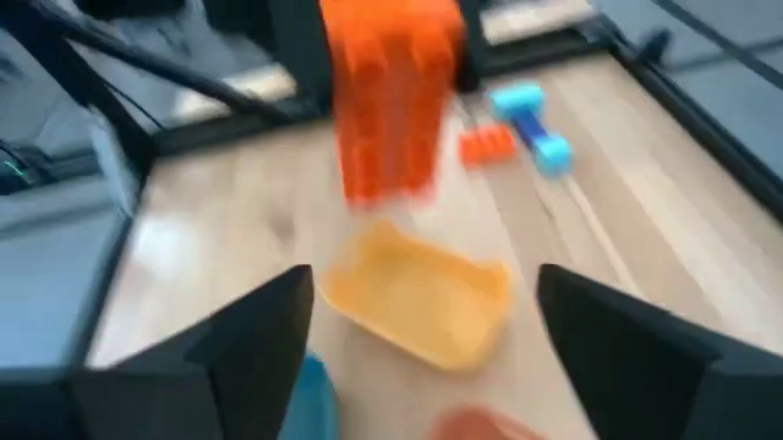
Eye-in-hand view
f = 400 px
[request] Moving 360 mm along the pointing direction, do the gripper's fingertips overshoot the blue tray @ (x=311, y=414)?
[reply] Yes.
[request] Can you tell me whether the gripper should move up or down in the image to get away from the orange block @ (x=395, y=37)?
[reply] Down.
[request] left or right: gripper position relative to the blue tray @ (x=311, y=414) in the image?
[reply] Right.
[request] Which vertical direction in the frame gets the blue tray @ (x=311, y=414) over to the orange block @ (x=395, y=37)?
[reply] Up.
